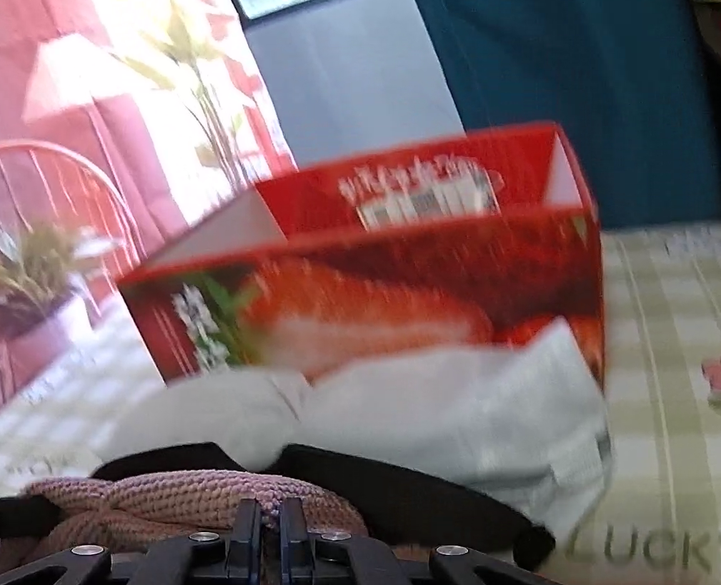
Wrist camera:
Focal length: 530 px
depth to the spot at pixel 696,189: 48.1cm
camera proximity the spot at pixel 640,470 vs the spot at pixel 169,258: the spot at pixel 640,470
the spot at pixel 474,291 depth: 26.6cm
Euclidean the spot at pixel 32,126–the spot at pixel 169,258: 42.6cm
the spot at pixel 32,126 compared to the spot at pixel 294,394, nearer: the spot at pixel 294,394
real distance the spot at pixel 640,470 to the spot at pixel 474,291: 12.8cm
point-to-point distance the spot at pixel 294,394–the spot at pixel 521,310: 12.8cm
estimated depth of the spot at pixel 521,310: 26.2cm
